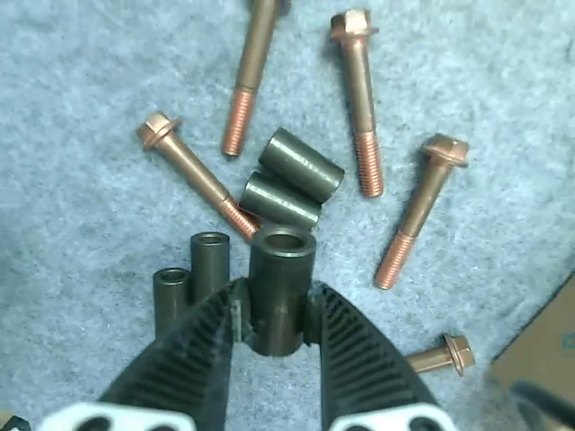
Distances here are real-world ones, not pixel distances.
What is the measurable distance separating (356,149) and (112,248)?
126 millimetres

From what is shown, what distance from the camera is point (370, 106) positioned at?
0.167 meters

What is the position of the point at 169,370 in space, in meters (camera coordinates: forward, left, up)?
(0.087, 0.027, -0.033)

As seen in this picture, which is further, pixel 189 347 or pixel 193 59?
pixel 193 59

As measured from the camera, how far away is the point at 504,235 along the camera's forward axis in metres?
0.190

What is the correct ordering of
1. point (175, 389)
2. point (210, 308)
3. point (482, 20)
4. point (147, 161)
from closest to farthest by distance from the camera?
point (175, 389), point (210, 308), point (482, 20), point (147, 161)

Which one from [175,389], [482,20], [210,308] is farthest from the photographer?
[482,20]

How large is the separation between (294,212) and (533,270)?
119mm

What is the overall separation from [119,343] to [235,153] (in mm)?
121

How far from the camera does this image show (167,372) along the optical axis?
0.283ft

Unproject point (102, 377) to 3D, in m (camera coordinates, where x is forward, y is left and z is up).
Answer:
(0.219, 0.105, -0.087)

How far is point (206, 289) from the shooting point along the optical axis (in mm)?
187

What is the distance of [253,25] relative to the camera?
0.519 ft

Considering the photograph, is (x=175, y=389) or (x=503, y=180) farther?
(x=503, y=180)

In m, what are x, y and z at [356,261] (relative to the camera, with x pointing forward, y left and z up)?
(0.196, -0.028, -0.022)

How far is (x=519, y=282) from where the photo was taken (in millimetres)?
197

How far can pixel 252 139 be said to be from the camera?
0.181 meters

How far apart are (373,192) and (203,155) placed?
78 millimetres

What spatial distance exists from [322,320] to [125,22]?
5.72 inches

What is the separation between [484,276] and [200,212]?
140 mm

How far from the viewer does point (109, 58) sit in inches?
6.77

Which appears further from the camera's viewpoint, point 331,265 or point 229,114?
point 331,265

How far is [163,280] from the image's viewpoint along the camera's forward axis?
0.189 meters
